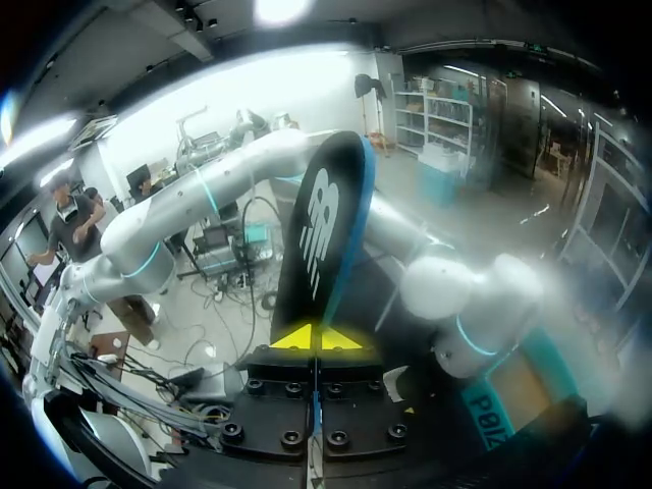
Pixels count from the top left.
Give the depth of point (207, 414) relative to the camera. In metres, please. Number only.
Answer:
0.786
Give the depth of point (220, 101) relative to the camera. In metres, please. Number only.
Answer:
3.193
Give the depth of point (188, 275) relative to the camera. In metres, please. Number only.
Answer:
2.165
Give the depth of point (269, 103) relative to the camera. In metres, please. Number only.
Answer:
3.519
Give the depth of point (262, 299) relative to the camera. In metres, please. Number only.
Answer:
1.790
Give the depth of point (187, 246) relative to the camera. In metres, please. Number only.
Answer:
2.381
